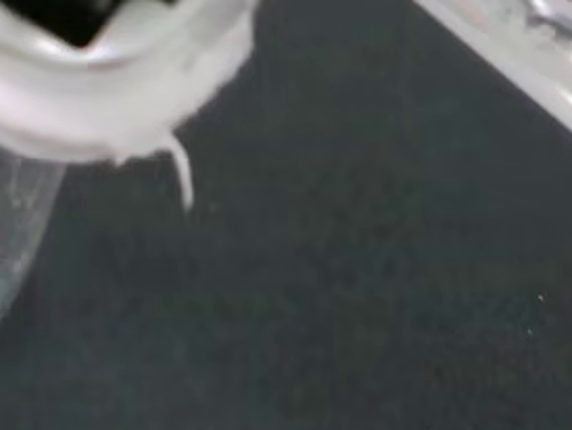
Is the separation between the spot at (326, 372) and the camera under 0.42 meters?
yes
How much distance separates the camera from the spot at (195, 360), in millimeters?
approximately 230 millimeters
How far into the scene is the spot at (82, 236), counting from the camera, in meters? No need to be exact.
approximately 0.24 meters
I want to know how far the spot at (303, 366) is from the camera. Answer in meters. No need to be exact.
approximately 0.24 meters
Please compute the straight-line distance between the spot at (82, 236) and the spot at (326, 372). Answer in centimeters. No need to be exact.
approximately 5 centimeters
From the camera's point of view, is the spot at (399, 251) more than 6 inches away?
yes
